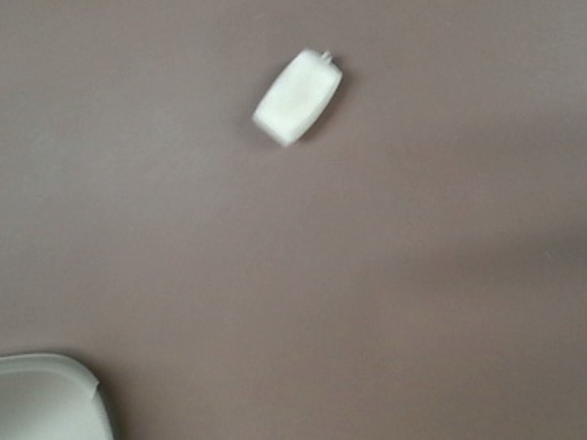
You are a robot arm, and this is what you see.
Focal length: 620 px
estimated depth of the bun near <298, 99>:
434 millimetres.
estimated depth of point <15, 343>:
518 millimetres.
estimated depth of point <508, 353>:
471 millimetres.
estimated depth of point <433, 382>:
481 millimetres.
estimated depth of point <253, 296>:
490 millimetres.
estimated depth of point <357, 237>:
475 millimetres.
